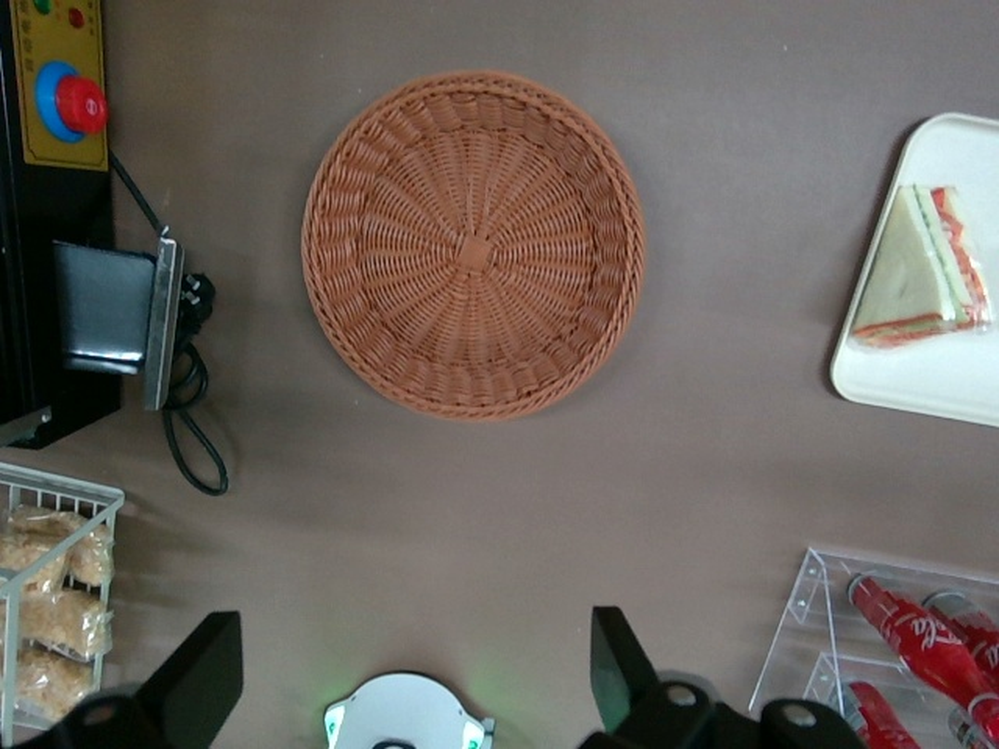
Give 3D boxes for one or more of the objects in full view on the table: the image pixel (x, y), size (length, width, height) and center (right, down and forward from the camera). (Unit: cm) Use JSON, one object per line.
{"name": "round wicker basket", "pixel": [473, 242], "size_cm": [28.6, 28.3, 5.5], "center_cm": [-2.2, -10.7, 54.7]}

